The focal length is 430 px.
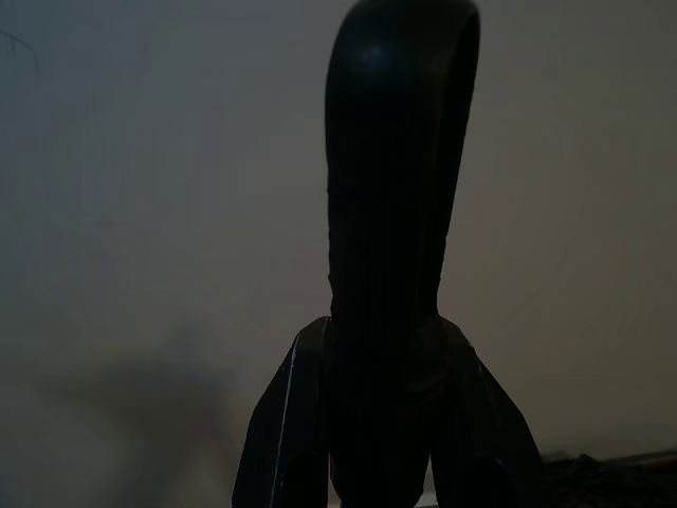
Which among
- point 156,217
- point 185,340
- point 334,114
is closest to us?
point 334,114

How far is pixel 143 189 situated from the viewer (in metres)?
0.28

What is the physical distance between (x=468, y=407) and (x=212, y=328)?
1.013 feet

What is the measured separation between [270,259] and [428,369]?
25.9cm

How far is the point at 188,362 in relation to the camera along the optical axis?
1.203ft

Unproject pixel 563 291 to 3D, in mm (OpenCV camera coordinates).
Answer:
(195, 38, 370)

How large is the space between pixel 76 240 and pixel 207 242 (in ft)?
0.29

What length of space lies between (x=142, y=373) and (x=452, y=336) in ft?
1.16

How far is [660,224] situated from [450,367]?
35.9 centimetres

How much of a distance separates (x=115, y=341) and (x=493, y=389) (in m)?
0.35

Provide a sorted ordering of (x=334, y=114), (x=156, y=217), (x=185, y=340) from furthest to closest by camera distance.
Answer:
(x=185, y=340)
(x=156, y=217)
(x=334, y=114)

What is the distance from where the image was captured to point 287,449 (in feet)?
0.20

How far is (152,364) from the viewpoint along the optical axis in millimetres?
364

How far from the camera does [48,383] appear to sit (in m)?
0.36

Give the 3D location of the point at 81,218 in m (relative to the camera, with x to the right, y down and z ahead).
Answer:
(-0.172, -0.019, 0.288)

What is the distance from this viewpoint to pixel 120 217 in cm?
29.1

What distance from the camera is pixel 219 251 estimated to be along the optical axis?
31.3 centimetres

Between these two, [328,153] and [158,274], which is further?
[158,274]

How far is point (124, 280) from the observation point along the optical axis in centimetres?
31.8

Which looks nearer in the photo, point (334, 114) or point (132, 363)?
point (334, 114)

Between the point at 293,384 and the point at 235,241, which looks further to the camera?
the point at 235,241

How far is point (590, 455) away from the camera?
20.67 inches

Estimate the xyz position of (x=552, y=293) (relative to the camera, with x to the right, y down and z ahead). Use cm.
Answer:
(18.5, 4.0, 37.0)
